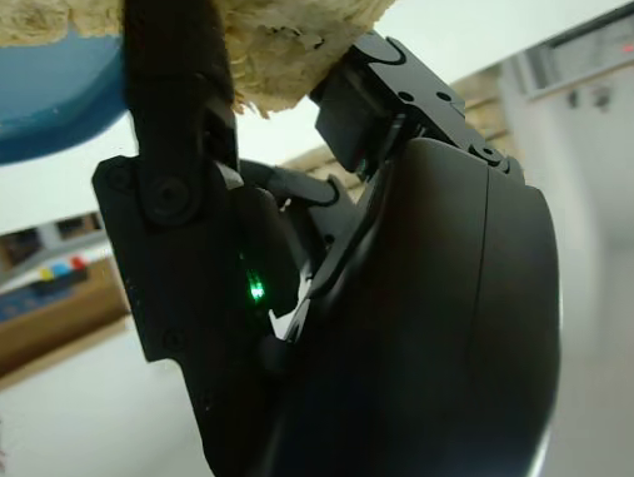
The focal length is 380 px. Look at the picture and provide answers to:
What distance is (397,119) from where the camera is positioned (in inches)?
4.16

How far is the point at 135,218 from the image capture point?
0.233 feet

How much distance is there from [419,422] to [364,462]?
0.033 feet

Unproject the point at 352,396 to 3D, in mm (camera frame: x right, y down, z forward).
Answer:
(5, 25, 61)

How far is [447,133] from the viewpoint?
10.1 cm

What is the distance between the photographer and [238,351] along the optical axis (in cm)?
7.3

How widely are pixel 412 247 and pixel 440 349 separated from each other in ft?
0.06

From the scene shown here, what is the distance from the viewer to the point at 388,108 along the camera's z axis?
106 mm

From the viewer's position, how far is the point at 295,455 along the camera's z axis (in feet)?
0.20

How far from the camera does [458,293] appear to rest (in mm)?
67

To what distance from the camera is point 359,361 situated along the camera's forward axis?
62mm

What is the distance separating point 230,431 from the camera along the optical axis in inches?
2.86

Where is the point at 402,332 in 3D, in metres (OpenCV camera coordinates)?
(0.014, 0.015, 0.062)

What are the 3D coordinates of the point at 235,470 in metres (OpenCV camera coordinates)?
(-0.016, 0.044, 0.073)

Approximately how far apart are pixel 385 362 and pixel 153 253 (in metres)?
0.05
